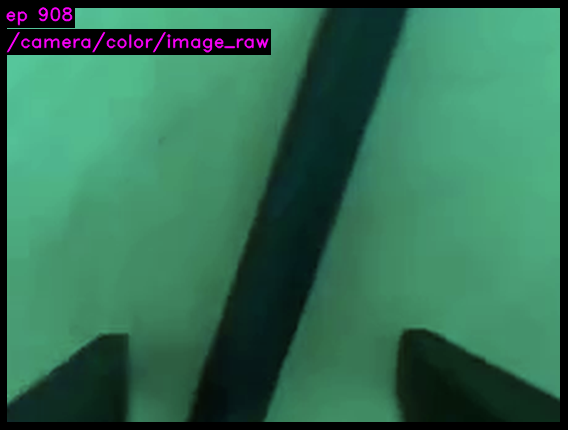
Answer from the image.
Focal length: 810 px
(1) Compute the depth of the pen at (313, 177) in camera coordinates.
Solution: 99 mm.
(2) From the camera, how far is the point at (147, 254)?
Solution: 102 mm.
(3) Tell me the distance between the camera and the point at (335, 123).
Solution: 97 mm.
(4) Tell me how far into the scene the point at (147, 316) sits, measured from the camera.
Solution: 104 mm.
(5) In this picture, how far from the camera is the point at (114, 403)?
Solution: 89 mm.
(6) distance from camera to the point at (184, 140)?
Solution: 100 mm.
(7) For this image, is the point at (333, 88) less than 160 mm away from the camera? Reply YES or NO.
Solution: YES.
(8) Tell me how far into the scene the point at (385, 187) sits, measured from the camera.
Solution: 103 mm.
